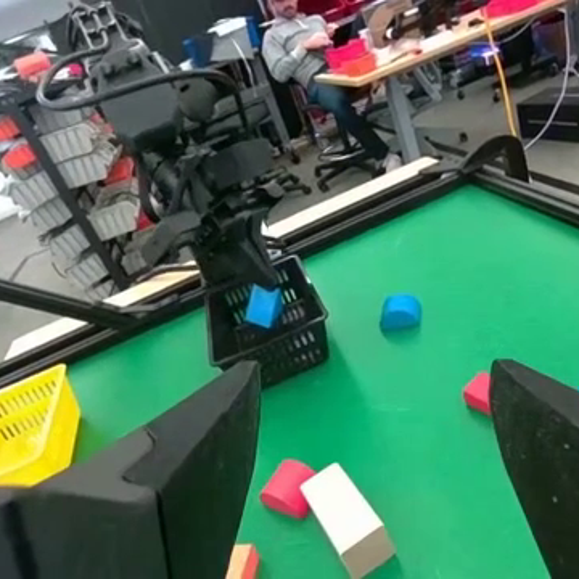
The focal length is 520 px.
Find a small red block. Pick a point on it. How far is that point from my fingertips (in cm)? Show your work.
Where the fingertips would meet: at (373, 381), depth ≈ 10.9 cm
Small red block: at (282, 497), depth ≈ 34.2 cm
Forward = object depth - fingertip depth = 34.2 - 10.9 = 23.3 cm
Right of the fingertips ≈ -3.8 cm
Down from the fingertips ≈ 11.7 cm
Total distance = √(forward² + right² + down²) = √(23.3² + (-3.8)² + 11.7²) = 26.3 cm
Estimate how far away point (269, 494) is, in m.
0.35
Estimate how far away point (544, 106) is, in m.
2.80
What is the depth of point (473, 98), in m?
3.80
